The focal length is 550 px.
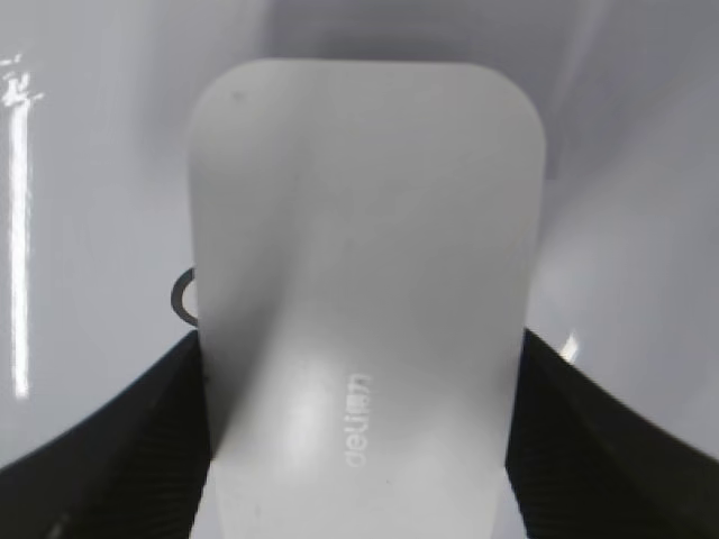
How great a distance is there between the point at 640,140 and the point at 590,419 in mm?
64

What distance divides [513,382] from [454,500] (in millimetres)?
28

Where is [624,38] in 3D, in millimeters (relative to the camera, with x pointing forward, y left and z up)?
(112, -53, 42)

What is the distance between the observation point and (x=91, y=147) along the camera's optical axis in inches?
5.14

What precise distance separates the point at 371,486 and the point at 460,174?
0.064 meters

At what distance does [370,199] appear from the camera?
0.305 feet

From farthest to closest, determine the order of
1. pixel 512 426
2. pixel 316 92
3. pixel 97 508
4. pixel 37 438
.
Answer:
pixel 37 438, pixel 512 426, pixel 316 92, pixel 97 508

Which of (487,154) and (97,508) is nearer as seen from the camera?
(97,508)

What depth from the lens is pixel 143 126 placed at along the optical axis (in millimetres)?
127

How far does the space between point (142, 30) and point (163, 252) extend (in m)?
0.052

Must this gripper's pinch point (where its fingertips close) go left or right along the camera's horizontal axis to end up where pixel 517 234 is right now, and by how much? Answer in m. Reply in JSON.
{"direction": "right", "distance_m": 0.027}

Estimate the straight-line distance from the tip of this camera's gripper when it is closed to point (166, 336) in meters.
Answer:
0.059

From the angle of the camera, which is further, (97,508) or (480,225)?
(480,225)

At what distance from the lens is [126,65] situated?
4.81 inches

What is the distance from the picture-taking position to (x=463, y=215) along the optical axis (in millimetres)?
93

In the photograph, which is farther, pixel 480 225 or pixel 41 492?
pixel 480 225

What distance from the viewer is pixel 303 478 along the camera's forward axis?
0.111 m

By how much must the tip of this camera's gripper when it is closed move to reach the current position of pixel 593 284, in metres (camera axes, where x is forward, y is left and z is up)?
(0.008, -0.055, 0.017)

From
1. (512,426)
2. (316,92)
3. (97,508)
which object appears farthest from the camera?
(512,426)

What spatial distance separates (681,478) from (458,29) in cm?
8.9

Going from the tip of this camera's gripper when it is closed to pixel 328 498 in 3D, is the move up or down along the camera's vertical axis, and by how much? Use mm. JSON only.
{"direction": "down", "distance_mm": 25}

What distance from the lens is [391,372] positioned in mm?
102

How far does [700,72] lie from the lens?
0.364 feet

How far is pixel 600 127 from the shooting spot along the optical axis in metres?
0.118

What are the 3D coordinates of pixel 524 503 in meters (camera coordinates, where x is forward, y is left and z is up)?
(0.104, -0.030, -0.048)

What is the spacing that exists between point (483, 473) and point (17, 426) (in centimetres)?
13.8

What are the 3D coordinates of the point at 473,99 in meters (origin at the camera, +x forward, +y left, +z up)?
(0.086, -0.017, 0.023)
